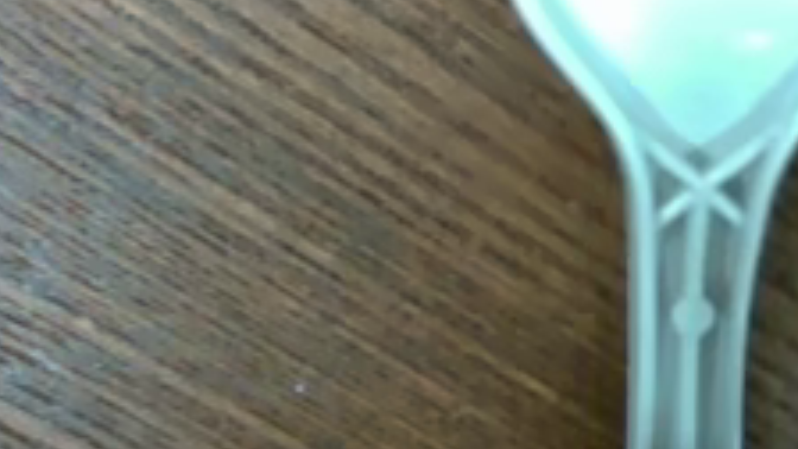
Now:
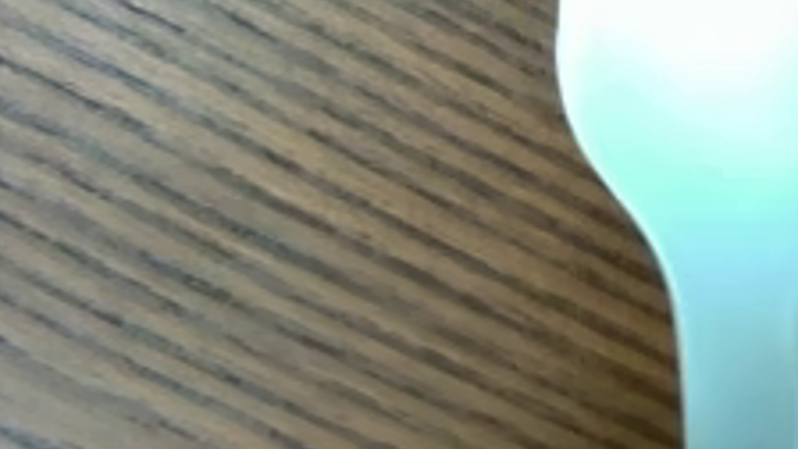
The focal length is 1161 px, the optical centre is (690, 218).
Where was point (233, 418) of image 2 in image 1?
out of view
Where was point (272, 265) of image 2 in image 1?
out of view
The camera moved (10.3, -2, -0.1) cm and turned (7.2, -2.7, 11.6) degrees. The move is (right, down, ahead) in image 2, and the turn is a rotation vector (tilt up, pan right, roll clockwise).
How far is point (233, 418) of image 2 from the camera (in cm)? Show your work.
Same point in image 1: out of view, so can't triangulate
Estimated depth ≈ 9.6 cm
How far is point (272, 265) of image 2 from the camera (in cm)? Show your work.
Same point in image 1: out of view, so can't triangulate
Estimated depth ≈ 9.5 cm
